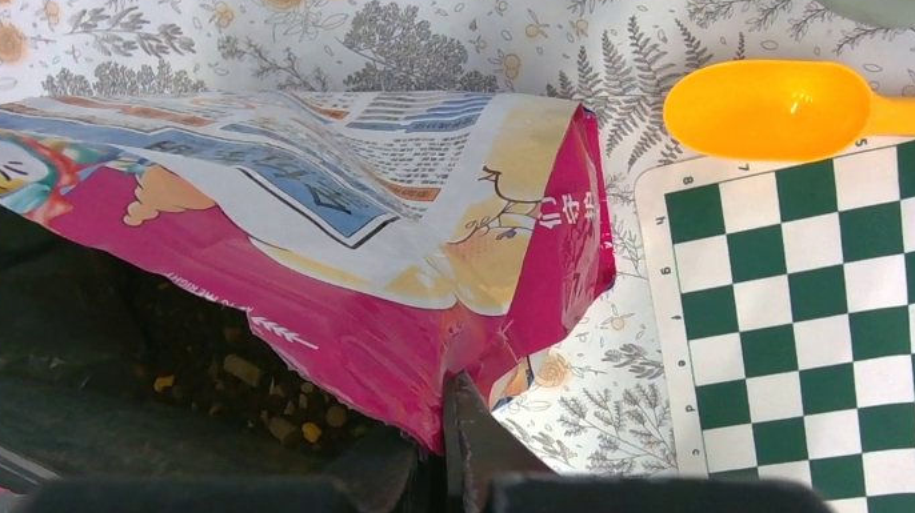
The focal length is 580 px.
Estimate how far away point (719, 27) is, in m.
0.382
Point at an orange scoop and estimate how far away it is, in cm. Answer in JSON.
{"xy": [755, 109], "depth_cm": 36.8}
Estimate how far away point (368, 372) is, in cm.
11.0
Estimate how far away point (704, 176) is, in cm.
40.4
